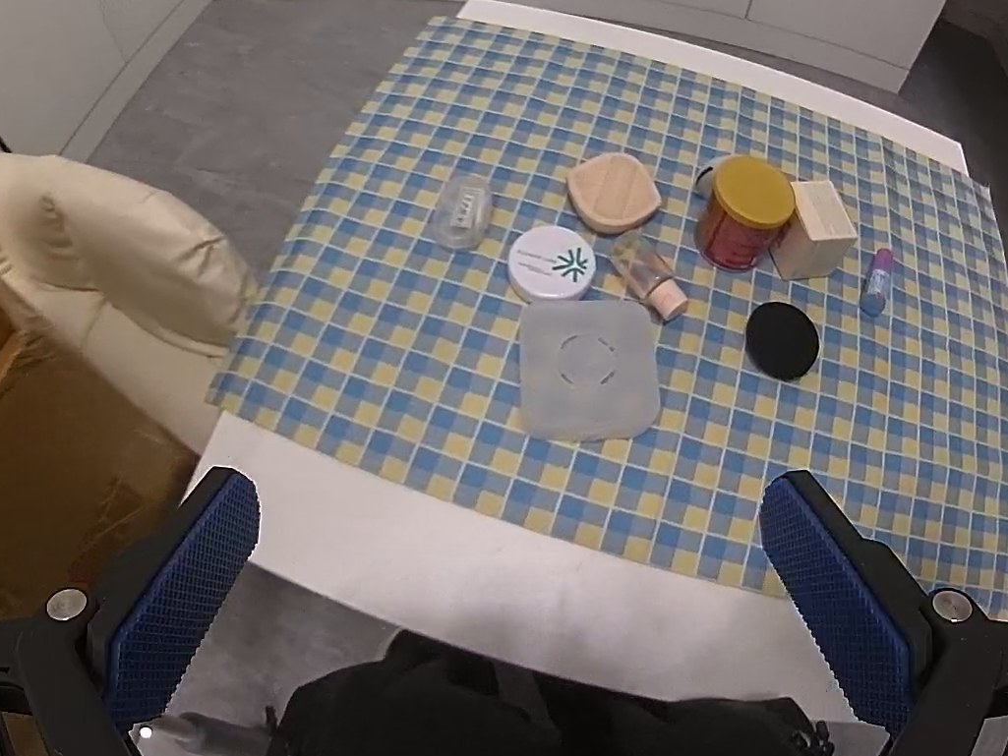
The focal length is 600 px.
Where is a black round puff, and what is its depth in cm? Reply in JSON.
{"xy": [783, 339], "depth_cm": 37.0}
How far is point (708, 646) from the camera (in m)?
0.285
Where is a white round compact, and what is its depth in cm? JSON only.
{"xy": [552, 263], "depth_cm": 38.6}
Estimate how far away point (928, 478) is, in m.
0.324
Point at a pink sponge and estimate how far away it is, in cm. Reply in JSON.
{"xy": [613, 195], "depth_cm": 41.3}
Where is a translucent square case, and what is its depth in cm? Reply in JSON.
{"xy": [588, 369], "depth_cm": 33.5}
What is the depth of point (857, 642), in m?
0.068
